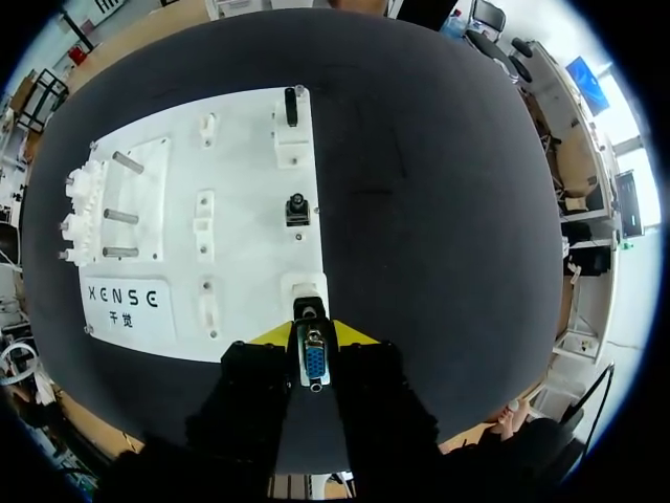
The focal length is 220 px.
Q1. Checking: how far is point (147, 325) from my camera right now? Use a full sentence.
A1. Measured from the camera, point (147, 325) is 15.0 cm away.

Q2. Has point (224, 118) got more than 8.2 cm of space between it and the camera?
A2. Yes

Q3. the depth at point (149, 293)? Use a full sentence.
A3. Seen from the camera, point (149, 293) lies at a depth of 15.2 cm.

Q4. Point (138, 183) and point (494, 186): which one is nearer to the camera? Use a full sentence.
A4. Between point (138, 183) and point (494, 186), the one closer to the camera is point (138, 183).

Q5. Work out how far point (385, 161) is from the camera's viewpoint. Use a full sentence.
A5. The range from the camera to point (385, 161) is 19.2 cm.

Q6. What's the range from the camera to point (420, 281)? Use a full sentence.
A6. Seen from the camera, point (420, 281) lies at a depth of 19.0 cm.

